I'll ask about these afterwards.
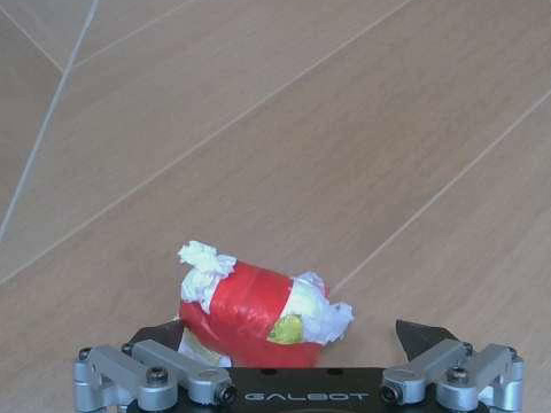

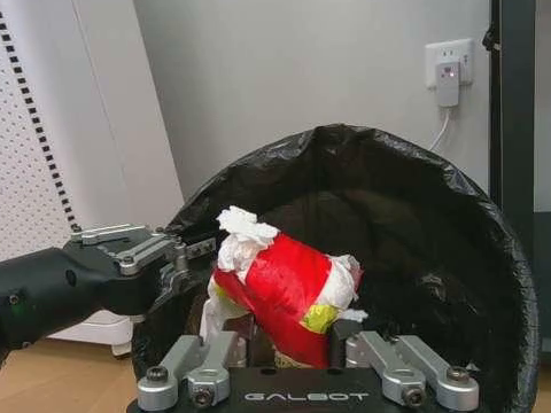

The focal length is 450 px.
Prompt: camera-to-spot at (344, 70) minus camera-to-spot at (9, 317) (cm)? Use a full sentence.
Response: The additional distance from the camera to the spot at (344, 70), beyond the spot at (9, 317), is 74.0 centimetres.

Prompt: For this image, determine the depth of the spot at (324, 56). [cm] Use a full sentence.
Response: The estimated depth of the spot at (324, 56) from the camera is 98.0 centimetres.

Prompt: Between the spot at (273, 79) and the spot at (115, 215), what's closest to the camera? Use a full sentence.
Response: Of the spot at (273, 79) and the spot at (115, 215), nearest the camera position is the spot at (115, 215).

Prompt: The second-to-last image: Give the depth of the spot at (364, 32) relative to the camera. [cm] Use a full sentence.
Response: Seen from the camera, the spot at (364, 32) lies at a depth of 37.3 centimetres.

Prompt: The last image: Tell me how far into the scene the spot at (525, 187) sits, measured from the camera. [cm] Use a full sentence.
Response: From the look of it, the spot at (525, 187) is 64.2 centimetres from the camera.

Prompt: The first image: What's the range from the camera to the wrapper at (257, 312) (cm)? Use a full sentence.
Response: From the look of it, the wrapper at (257, 312) is 19.3 centimetres from the camera.

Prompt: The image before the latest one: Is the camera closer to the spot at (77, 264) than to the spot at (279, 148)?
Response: Yes

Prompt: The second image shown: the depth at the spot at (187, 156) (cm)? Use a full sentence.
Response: The spot at (187, 156) has a depth from the camera of 120.3 centimetres.

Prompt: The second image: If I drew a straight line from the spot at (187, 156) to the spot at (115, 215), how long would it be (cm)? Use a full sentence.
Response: The distance of the spot at (187, 156) from the spot at (115, 215) is about 48.1 centimetres.

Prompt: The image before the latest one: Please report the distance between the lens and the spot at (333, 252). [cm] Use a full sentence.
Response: The range from the camera to the spot at (333, 252) is 26.8 centimetres.

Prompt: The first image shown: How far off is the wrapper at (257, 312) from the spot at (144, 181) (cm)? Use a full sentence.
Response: The spot at (144, 181) and the wrapper at (257, 312) are 15.1 centimetres apart.

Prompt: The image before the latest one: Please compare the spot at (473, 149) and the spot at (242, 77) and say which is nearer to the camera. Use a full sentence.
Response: In the depth comparison of the spot at (473, 149) and the spot at (242, 77), the closer one is the spot at (473, 149).

